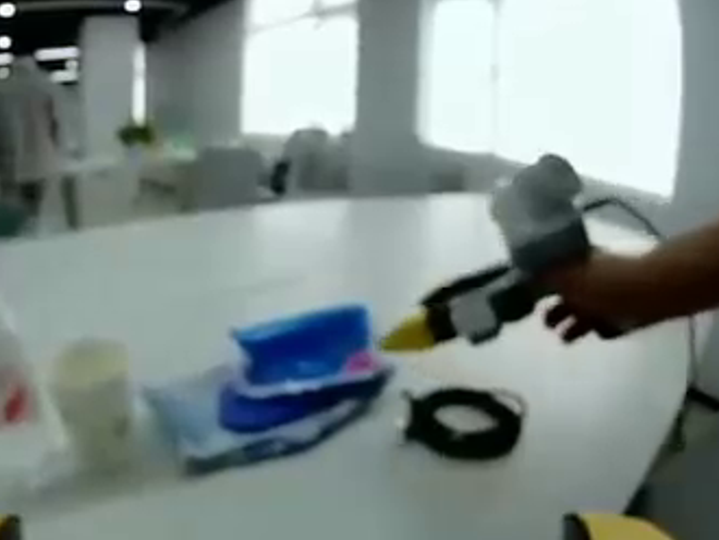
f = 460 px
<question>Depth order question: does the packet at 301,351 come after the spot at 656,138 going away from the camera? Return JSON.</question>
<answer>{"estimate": false}</answer>
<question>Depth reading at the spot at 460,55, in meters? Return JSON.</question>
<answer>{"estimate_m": 2.79}</answer>
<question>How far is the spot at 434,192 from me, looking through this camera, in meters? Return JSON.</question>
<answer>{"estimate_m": 3.09}</answer>
